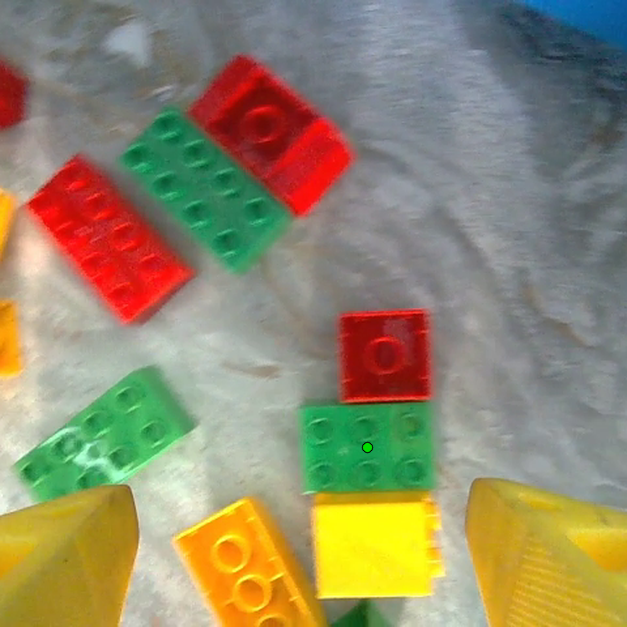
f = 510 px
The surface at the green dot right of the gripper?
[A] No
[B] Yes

B

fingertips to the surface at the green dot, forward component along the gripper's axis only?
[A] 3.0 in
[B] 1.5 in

A

